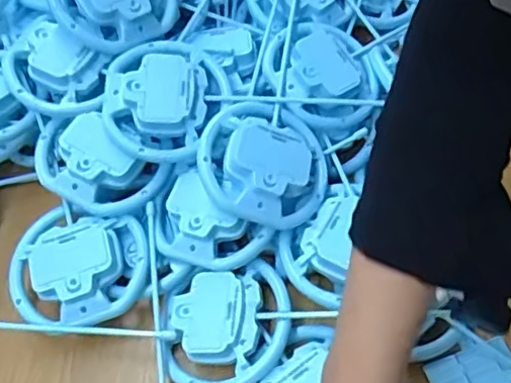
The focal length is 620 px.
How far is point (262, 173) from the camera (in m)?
0.46
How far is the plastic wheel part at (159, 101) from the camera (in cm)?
49.2
